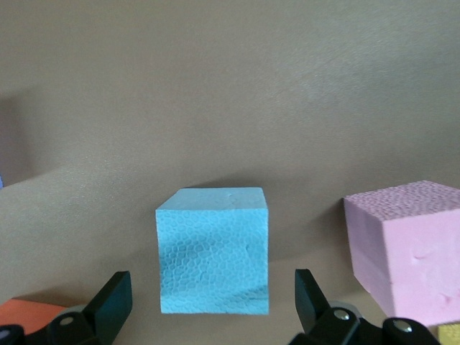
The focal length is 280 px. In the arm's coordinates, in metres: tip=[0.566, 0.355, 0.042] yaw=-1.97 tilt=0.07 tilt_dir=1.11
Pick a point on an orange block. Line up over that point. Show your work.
Orange block: at (32, 315)
Going straight down, the gripper lands at: (213, 274)
Gap right in the picture ~ -0.143 m
Gap up in the picture ~ -0.052 m
Picture right, in the arm's axes = (cos(yaw), sin(yaw)) = (cos(-1.97), sin(-1.97)) = (-0.389, -0.921)
Picture up, in the arm's axes = (-sin(yaw), cos(yaw)) = (0.921, -0.389)
Move = gap right * picture right + gap up * picture up = -0.143 * (-0.389, -0.921) + (-0.052) * (0.921, -0.389) = (0.008, 0.152) m
New position = tip + move = (0.566, 0.355) + (0.008, 0.152) = (0.574, 0.507) m
Length of the move = sqrt(0.008**2 + 0.152**2) = 0.152 m
Already lined up (within 0.02 m)? 0.152 >= 0.02, so no
